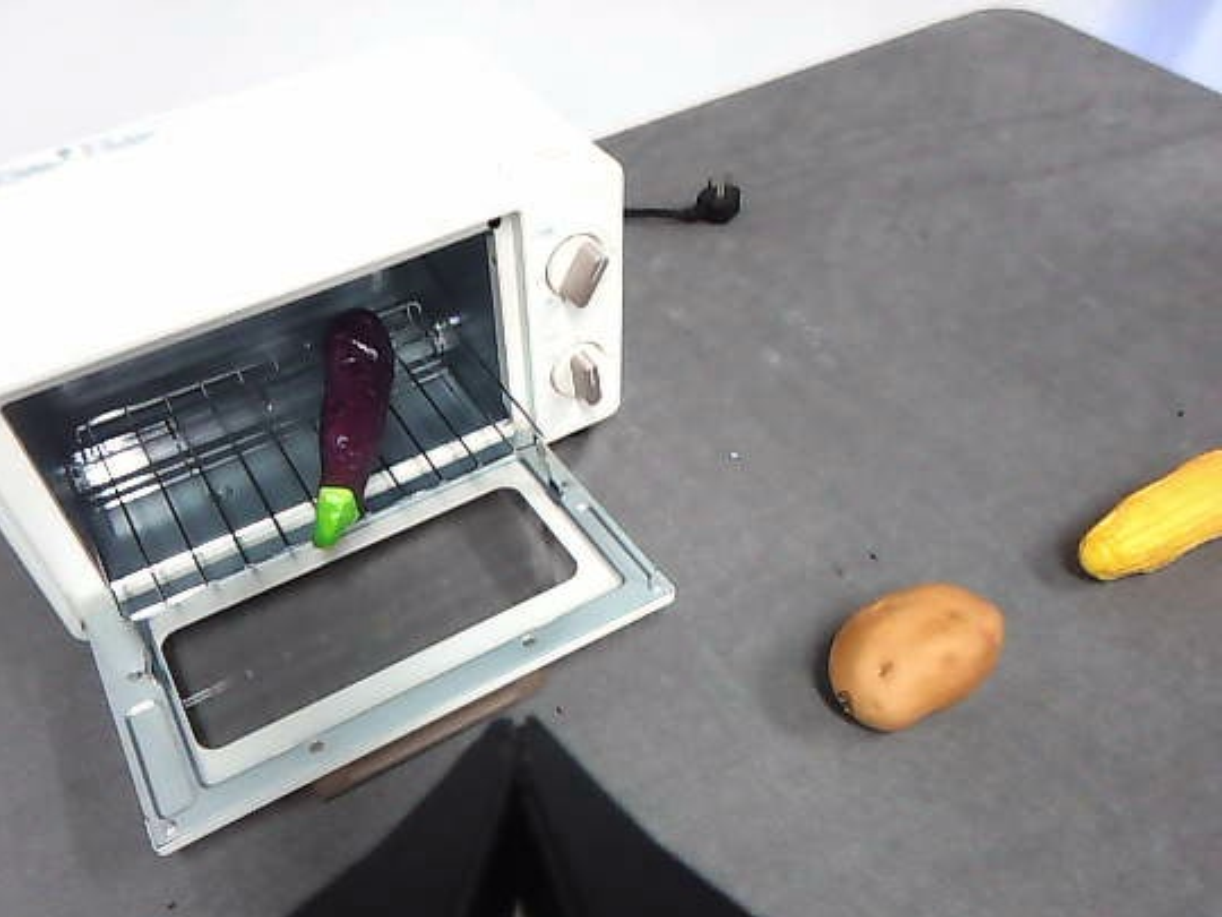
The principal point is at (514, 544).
[request] Output the position of the potato relative to the camera: x, y, z in inches, axes x right, y up, z forward.
[reply] 7.8, -2.0, 20.0
[request] What translation vector, in inches, points from the camera to the corn? Axes: x right, y up, z forward.
[reply] 14.2, 0.5, 22.4
[request] Tell me the x, y and z of the eggplant as seen from the camera, in inches, with x right, y up, z forward.
[reply] -3.5, 4.2, 22.9
